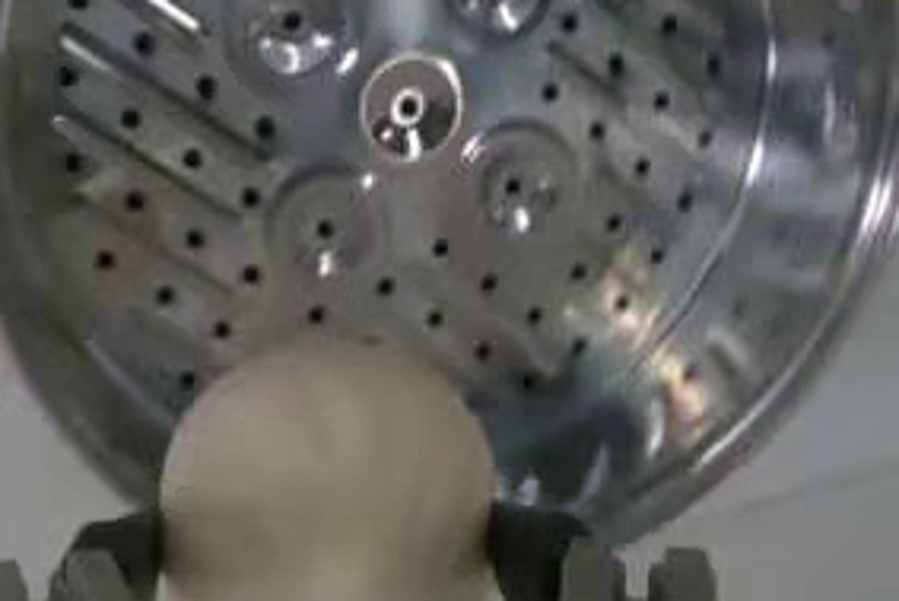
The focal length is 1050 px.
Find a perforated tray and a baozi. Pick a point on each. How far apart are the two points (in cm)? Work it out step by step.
Perforated tray: at (439, 87), depth ≈ 36.6 cm
Baozi: at (325, 478), depth ≈ 22.2 cm
Offset in the image plane ≈ 12.1 cm
Depth offset = 36.6 − 22.2 = 14.4 cm
Distance = √(offset in the image plane² + depth offset²) = √(12.1² + 14.4²) = 18.8 cm
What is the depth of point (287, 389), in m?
0.229
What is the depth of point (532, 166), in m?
0.379
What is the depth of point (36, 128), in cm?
34.3
